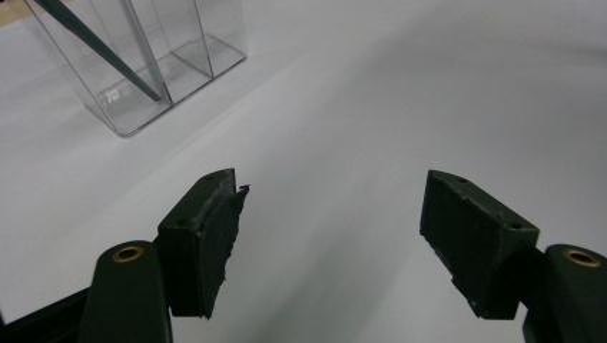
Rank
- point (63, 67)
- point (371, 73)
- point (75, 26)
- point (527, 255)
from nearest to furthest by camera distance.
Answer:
point (527, 255) < point (75, 26) < point (63, 67) < point (371, 73)

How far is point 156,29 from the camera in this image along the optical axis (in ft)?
0.627

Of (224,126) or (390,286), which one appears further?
(224,126)

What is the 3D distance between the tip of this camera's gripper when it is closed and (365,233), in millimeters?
82

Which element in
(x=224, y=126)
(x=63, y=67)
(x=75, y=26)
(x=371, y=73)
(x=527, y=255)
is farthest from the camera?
(x=371, y=73)

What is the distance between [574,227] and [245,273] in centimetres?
20.3

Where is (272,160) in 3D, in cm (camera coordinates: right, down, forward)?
(-2.0, -0.7, 21.2)

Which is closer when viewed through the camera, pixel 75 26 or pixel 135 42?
pixel 75 26

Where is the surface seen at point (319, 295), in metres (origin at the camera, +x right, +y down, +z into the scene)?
(0.009, 0.065, 0.163)

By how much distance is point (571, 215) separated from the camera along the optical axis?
197 mm

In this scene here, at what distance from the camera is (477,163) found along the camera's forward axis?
0.217 meters

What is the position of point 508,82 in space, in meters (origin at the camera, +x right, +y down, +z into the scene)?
(0.182, -0.078, 0.270)

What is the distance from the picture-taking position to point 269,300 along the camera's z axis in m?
0.160

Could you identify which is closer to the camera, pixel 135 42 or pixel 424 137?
pixel 135 42

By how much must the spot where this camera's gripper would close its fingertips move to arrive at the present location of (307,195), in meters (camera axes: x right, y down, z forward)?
(-0.008, 0.009, 0.085)

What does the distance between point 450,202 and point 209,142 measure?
0.568 ft

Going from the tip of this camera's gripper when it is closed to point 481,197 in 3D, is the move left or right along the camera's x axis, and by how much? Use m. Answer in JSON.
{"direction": "right", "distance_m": 0.036}

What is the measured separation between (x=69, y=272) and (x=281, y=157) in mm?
136

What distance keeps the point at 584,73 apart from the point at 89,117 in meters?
0.422

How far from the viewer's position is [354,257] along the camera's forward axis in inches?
6.89

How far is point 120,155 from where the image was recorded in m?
0.210

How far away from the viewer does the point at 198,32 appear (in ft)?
0.711

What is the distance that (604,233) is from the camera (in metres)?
0.190

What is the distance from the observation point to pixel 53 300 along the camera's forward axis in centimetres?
15.6

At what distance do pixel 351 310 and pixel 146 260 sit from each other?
123 mm

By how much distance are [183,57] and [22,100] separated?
0.134m

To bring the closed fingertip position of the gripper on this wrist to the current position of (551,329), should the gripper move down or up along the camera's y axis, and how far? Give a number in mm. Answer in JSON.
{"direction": "down", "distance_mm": 23}
